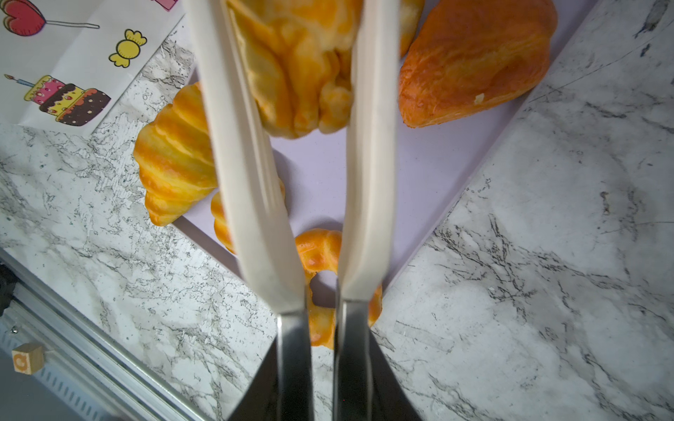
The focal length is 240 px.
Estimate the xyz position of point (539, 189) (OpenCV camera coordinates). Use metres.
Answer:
(0.182, -0.010, 0.201)

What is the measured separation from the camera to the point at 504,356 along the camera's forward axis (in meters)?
0.222

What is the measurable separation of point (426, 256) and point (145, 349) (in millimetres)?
358

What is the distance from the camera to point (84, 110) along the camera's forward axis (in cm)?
27.5

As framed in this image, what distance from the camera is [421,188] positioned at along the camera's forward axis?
0.703ft

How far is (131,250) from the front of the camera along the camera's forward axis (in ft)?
0.938

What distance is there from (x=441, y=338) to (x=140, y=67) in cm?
41.0

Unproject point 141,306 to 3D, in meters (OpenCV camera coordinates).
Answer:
(-0.229, 0.121, 0.293)

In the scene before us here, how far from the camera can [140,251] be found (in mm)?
284

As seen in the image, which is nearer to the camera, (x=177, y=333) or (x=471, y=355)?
(x=471, y=355)

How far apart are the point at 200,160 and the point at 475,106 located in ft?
0.769

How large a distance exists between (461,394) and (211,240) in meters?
0.297

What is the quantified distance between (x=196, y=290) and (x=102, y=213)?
0.148 m

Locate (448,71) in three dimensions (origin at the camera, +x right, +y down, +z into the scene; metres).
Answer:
(0.089, -0.090, 0.173)

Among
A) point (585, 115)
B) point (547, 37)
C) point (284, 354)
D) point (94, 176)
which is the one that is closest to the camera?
point (284, 354)

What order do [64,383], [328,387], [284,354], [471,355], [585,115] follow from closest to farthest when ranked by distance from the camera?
[284,354] → [585,115] → [471,355] → [328,387] → [64,383]

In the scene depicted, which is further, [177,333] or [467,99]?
[177,333]

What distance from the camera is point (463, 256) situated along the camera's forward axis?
0.218m

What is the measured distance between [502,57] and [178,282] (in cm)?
37.0

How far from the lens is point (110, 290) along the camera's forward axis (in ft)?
0.980

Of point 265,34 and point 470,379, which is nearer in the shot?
point 265,34

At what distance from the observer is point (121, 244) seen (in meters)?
0.288

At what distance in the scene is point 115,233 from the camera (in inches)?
11.32
